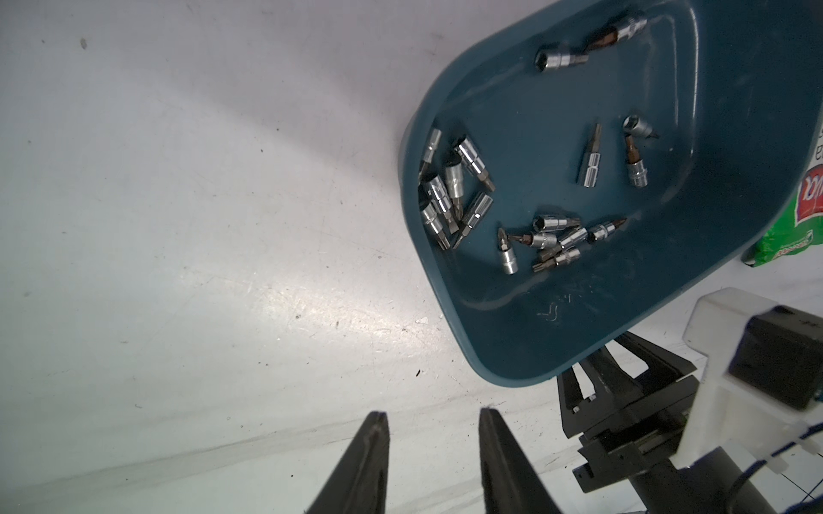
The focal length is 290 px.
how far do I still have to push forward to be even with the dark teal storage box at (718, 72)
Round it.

Still 6 inches.

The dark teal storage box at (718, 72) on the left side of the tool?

No

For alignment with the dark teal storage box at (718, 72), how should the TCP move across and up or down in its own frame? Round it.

Go 8 inches right and 4 inches up.

